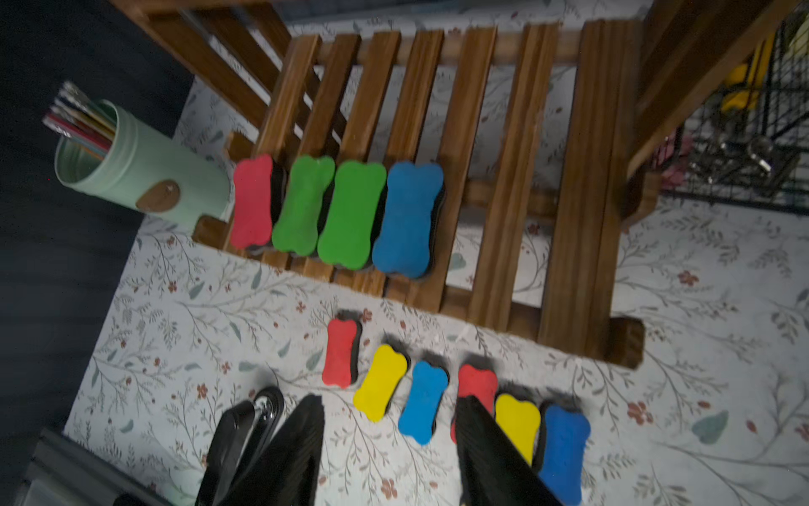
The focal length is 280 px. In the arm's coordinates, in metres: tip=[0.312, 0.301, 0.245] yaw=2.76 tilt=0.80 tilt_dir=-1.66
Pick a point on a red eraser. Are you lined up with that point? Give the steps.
Red eraser: pixel (476, 382)
Where the gripper would land if it went straight down: (455, 362)
Error right in the picture ≈ 0.022 m
Error up in the picture ≈ -0.016 m
Picture right, in the arm's axes = (cos(yaw), sin(yaw)) = (cos(2.76), sin(2.76)) = (-0.928, 0.372)
Picture up, in the arm's axes = (-sin(yaw), cos(yaw)) = (-0.372, -0.928)
Move = error right × picture right + error up × picture up = 0.022 × (-0.928, 0.372) + (-0.016) × (-0.372, -0.928) = (-0.014, 0.023) m
New position = tip + move = (0.312, 0.301) + (-0.014, 0.023) = (0.298, 0.324) m
Distance to move = √((-0.014)² + 0.023²) = 0.027 m
Lined up (within 0.02 m)? 0.027 ≥ 0.02, so no
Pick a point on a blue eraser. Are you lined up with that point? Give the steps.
Blue eraser: pixel (403, 246)
Where the gripper would land if it went straight down: (455, 362)
Error right in the picture ≈ -0.013 m
Error up in the picture ≈ 0.072 m
Picture right, in the arm's axes = (cos(yaw), sin(yaw)) = (cos(2.76), sin(2.76)) = (-0.928, 0.372)
Picture up, in the arm's axes = (-sin(yaw), cos(yaw)) = (-0.372, -0.928)
Move = error right × picture right + error up × picture up = -0.013 × (-0.928, 0.372) + 0.072 × (-0.372, -0.928) = (-0.015, -0.072) m
New position = tip + move = (0.312, 0.301) + (-0.015, -0.072) = (0.297, 0.229) m
Distance to move = √((-0.015)² + (-0.072)²) = 0.074 m
Lined up (within 0.02 m)? 0.074 ≥ 0.02, so no
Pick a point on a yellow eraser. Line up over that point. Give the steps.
Yellow eraser: pixel (389, 367)
Where the gripper would land if it went straight down: (455, 362)
Error right in the picture ≈ -0.070 m
Error up in the picture ≈ -0.006 m
Picture right, in the arm's axes = (cos(yaw), sin(yaw)) = (cos(2.76), sin(2.76)) = (-0.928, 0.372)
Picture up, in the arm's axes = (-sin(yaw), cos(yaw)) = (-0.372, -0.928)
Move = error right × picture right + error up × picture up = -0.070 × (-0.928, 0.372) + (-0.006) × (-0.372, -0.928) = (0.067, -0.020) m
New position = tip + move = (0.312, 0.301) + (0.067, -0.020) = (0.379, 0.281) m
Distance to move = √(0.067² + (-0.020)²) = 0.070 m
Lined up to begin with (within 0.02 m)? 0.070 ≥ 0.02, so no
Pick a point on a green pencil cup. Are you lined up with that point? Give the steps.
Green pencil cup: pixel (150, 174)
Where the gripper would land if it went straight down: (455, 362)
Error right in the picture ≈ -0.340 m
Error up in the picture ≈ 0.198 m
Picture right, in the arm's axes = (cos(yaw), sin(yaw)) = (cos(2.76), sin(2.76)) = (-0.928, 0.372)
Picture up, in the arm's axes = (-sin(yaw), cos(yaw)) = (-0.372, -0.928)
Move = error right × picture right + error up × picture up = -0.340 × (-0.928, 0.372) + 0.198 × (-0.372, -0.928) = (0.242, -0.310) m
New position = tip + move = (0.312, 0.301) + (0.242, -0.310) = (0.554, -0.009) m
Distance to move = √(0.242² + (-0.310)²) = 0.393 m
Lined up (within 0.02 m)? 0.393 ≥ 0.02, so no
